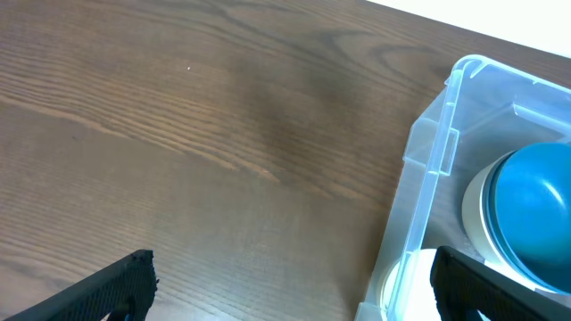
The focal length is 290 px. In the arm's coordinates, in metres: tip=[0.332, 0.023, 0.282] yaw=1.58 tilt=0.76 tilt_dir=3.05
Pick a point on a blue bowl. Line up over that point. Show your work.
Blue bowl: pixel (530, 181)
Going straight down, the gripper lands at: (264, 253)
Error right in the picture ≈ 0.350 m
Error up in the picture ≈ 0.093 m
Picture right, in the arm's axes = (cos(yaw), sin(yaw)) = (cos(1.58), sin(1.58)) = (-0.009, 1.000)
Picture up, in the arm's axes = (-sin(yaw), cos(yaw)) = (-1.000, -0.009)
Move = error right × picture right + error up × picture up = 0.350 × (-0.009, 1.000) + 0.093 × (-1.000, -0.009) = (-0.096, 0.349) m
Target = tip + move = (0.332, 0.023) + (-0.096, 0.349) = (0.236, 0.372) m
Length of the move = √((-0.096)² + 0.349²) = 0.362 m
Lined up before the move (within 0.02 m)? 0.362 ≥ 0.02, so no
